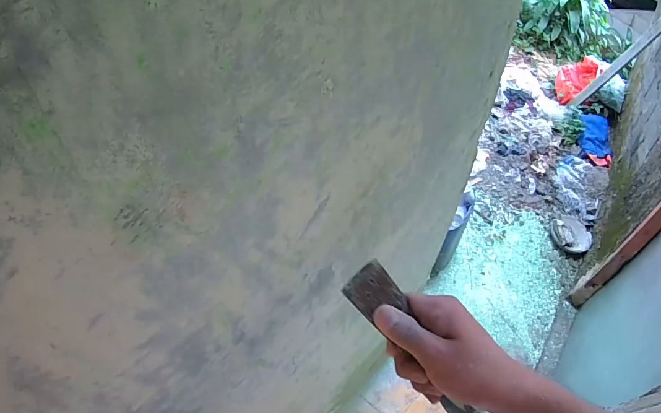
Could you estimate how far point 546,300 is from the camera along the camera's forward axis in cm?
157.5

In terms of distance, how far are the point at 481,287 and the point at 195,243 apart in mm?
1676

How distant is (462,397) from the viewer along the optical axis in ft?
0.781

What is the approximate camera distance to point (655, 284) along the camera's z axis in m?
0.843

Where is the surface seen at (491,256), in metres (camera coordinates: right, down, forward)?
(0.797, 0.220, 1.748)

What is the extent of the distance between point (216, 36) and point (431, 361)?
0.243m

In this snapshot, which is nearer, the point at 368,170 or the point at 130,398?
the point at 130,398

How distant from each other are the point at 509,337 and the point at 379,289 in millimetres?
1499

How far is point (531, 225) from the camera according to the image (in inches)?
72.56

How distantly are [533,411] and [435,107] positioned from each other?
26.1cm

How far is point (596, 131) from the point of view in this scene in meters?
2.063

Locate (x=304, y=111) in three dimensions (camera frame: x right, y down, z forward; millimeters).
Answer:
(-12, -48, 186)

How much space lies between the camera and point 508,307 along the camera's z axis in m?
1.572

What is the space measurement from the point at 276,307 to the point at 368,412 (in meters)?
1.261

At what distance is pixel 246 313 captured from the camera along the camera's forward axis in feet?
0.830

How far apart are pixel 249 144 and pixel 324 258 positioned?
167 mm

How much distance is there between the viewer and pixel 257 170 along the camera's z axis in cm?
18.2

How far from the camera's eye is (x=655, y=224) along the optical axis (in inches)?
36.27

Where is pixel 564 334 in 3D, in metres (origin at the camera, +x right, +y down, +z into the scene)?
(1.090, 0.527, 1.434)
